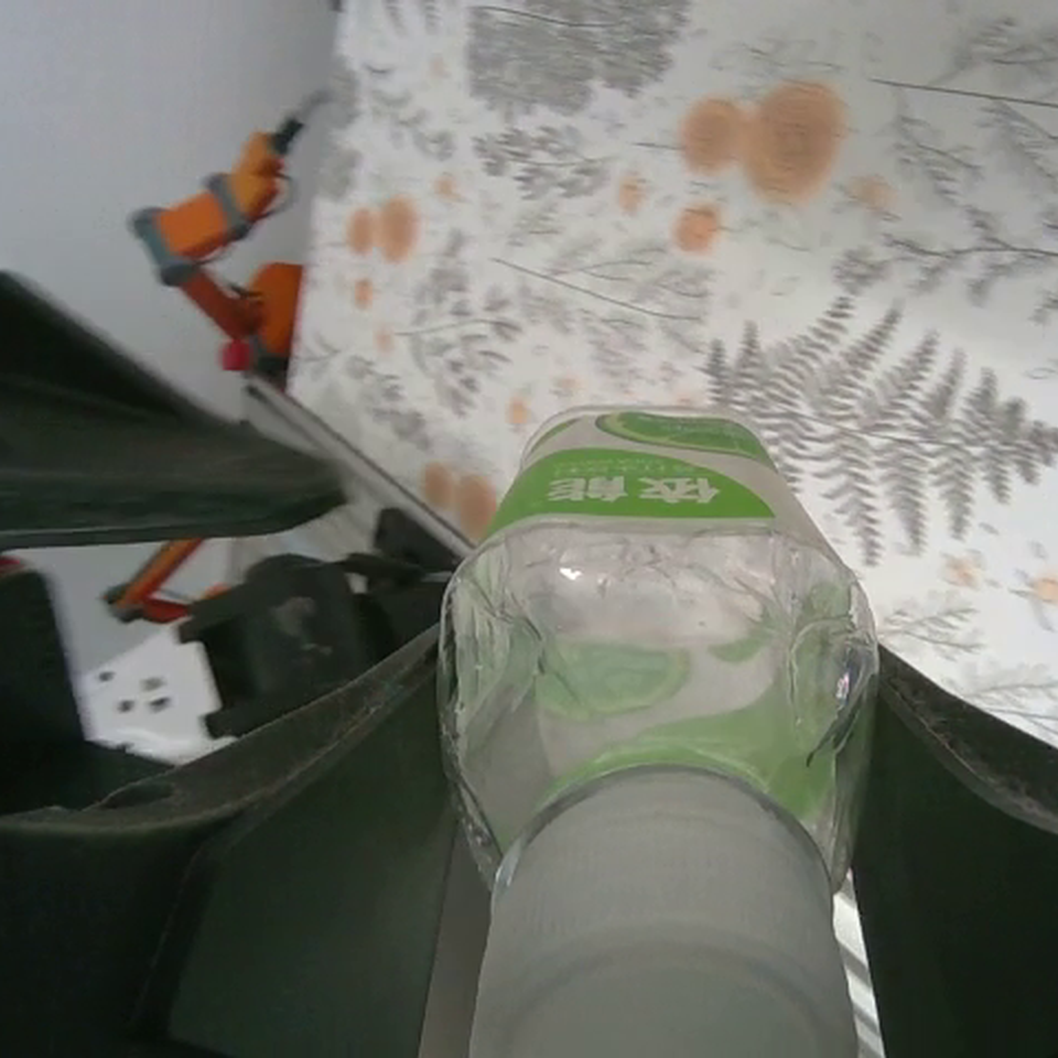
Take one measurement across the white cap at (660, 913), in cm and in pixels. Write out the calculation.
Real size ≈ 3.6 cm
Endpoints: (494, 913), (832, 913)
Size in pixels = 832 − 494 = 338 px
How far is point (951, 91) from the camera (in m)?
0.304
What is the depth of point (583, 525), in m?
0.126
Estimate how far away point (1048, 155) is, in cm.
28.5
